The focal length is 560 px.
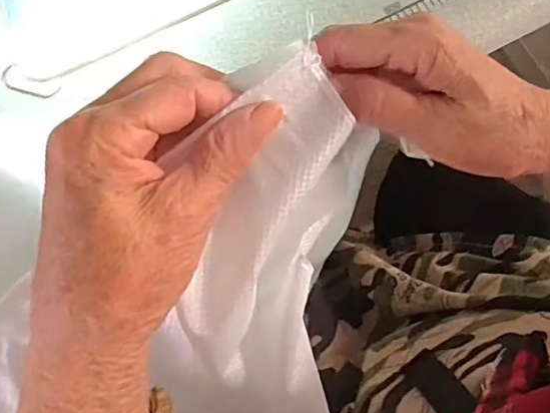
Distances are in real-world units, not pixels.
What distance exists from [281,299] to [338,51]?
12.3 cm

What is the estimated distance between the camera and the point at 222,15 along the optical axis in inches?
15.04

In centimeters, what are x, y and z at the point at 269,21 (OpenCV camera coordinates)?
(-0.3, -12.3, 36.9)

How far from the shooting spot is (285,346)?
0.29 metres

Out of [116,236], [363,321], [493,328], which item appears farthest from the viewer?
[363,321]

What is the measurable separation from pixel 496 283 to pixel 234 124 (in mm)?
290

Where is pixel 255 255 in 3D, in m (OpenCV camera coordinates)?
(-0.006, 0.019, 0.251)

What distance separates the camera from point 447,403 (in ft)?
1.08

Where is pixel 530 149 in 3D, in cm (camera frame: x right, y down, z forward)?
(11.3, -2.4, 23.2)

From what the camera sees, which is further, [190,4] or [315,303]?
[315,303]

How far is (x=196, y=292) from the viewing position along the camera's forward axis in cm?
26.5

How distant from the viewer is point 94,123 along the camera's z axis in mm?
207

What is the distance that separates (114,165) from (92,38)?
0.741 ft

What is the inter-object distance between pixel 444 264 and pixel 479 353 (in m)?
0.14

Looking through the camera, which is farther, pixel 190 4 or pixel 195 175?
pixel 190 4

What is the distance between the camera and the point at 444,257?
48.5cm

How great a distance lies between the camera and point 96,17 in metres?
0.40

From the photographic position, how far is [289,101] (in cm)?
23.9

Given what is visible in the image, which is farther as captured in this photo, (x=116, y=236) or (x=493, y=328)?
(x=493, y=328)

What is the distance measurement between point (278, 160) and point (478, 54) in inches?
3.94

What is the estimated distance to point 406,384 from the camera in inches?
14.82

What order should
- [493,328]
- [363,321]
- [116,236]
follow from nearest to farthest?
[116,236]
[493,328]
[363,321]

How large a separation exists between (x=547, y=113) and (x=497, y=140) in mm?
31
